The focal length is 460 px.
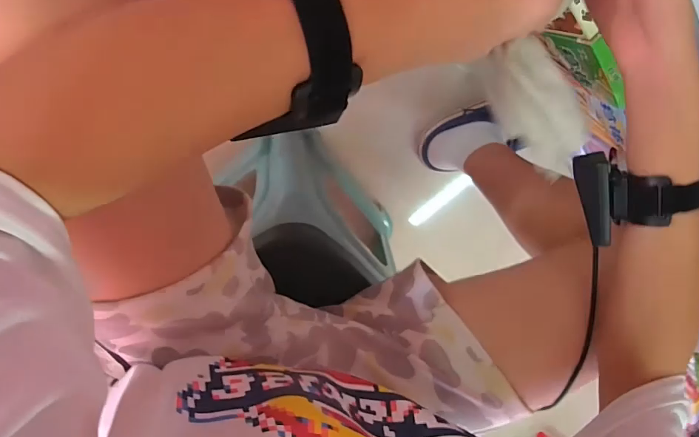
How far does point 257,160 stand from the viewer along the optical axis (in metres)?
0.687

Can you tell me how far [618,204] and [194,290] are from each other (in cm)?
32.6

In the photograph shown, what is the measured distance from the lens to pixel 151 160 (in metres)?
0.173

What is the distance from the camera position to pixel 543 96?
0.280m

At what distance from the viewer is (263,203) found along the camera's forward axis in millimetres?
590

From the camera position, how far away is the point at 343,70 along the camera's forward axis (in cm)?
19.3

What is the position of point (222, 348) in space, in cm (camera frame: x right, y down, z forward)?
(-10.6, 11.0, 36.2)

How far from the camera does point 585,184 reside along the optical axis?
315mm

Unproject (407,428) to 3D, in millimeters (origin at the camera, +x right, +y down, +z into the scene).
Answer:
(44, 151, 302)

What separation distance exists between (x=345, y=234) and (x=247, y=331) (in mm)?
236

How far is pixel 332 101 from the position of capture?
0.208m

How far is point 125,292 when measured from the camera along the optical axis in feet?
0.866

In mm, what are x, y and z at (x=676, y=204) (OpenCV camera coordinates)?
(234, -9, 261)

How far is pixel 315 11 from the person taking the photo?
17.2 cm
